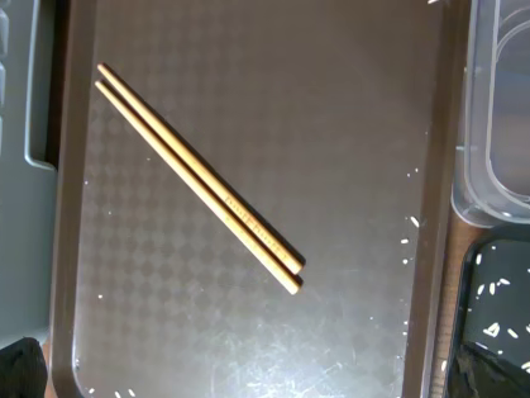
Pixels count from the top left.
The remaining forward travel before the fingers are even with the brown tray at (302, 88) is 221 mm.
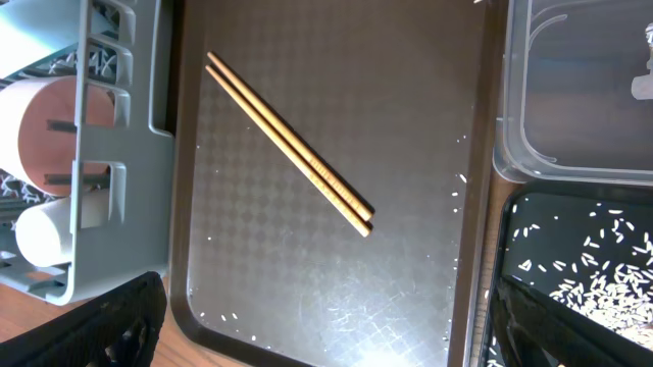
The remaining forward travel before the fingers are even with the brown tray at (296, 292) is 168 mm.
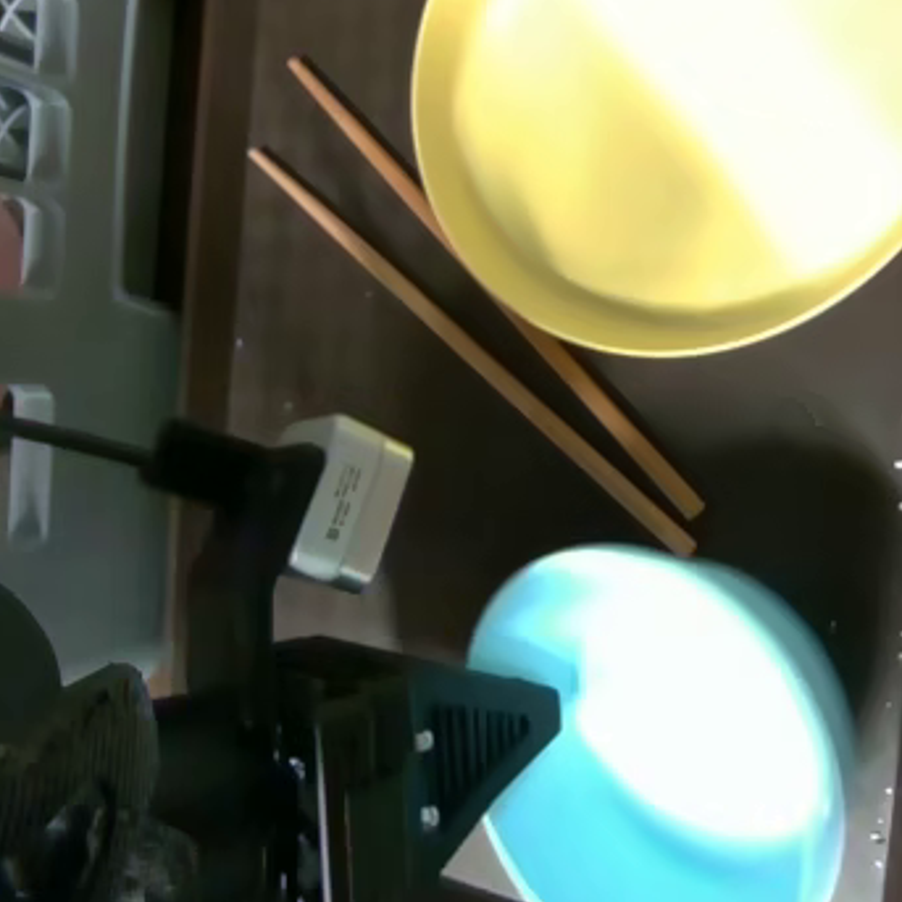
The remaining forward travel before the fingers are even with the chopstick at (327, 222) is 267 mm.
